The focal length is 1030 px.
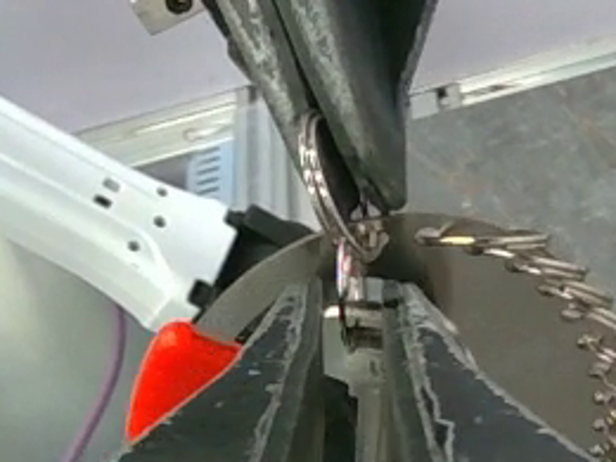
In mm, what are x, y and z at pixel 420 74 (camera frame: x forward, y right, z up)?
(837, 94, 129)

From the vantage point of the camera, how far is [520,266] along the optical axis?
0.549 feet

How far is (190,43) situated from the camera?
815 mm

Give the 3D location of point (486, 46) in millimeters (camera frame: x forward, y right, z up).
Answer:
(820, 146, 150)

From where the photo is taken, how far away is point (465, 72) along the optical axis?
0.83 meters

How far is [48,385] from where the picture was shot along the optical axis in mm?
707

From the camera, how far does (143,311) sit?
516 mm

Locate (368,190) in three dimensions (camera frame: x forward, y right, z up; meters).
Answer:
(0.155, 0.009, 0.006)

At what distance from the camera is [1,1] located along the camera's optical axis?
0.78 metres

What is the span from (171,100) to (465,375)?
0.77 meters

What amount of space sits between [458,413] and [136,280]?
1.383 feet

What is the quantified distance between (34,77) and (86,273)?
1.222 feet

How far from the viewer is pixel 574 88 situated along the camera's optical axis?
0.73 meters

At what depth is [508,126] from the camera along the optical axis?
728 millimetres

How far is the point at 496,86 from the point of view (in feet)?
2.53
